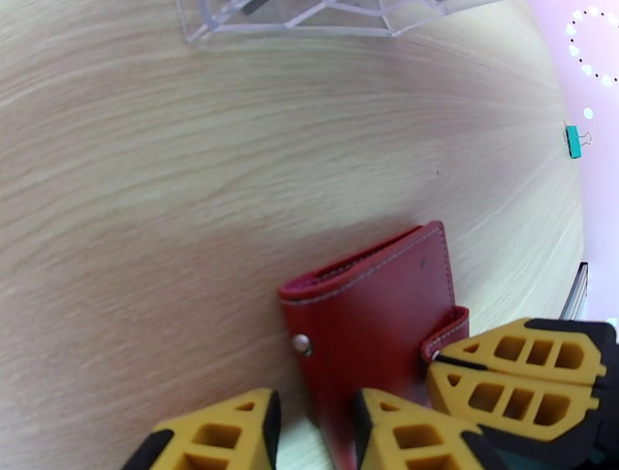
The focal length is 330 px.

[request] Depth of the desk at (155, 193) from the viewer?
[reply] About 0.075 m
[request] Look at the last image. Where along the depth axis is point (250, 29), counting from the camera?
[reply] About 0.085 m
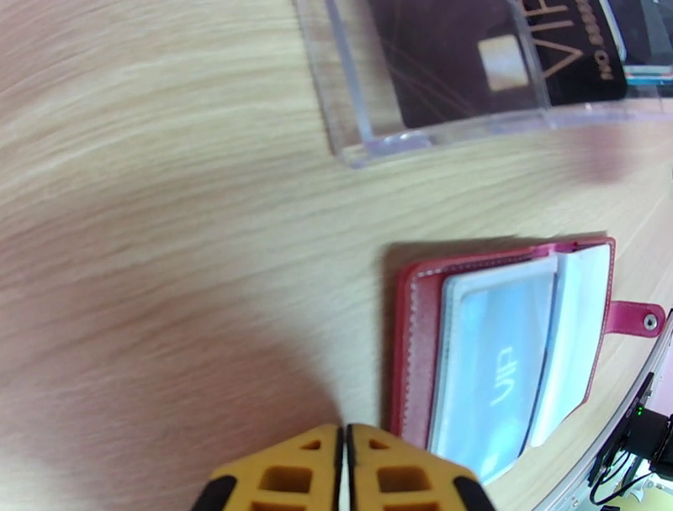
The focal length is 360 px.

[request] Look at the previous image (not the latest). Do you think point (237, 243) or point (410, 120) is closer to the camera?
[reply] Point (237, 243)
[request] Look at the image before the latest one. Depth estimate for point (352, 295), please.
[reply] About 0.092 m
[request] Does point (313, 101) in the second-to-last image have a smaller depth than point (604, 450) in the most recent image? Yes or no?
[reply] Yes
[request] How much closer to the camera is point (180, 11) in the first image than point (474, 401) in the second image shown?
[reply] 0.028 m
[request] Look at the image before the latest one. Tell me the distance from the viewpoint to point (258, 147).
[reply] About 0.090 m
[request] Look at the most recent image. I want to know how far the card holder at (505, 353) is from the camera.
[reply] About 0.104 m
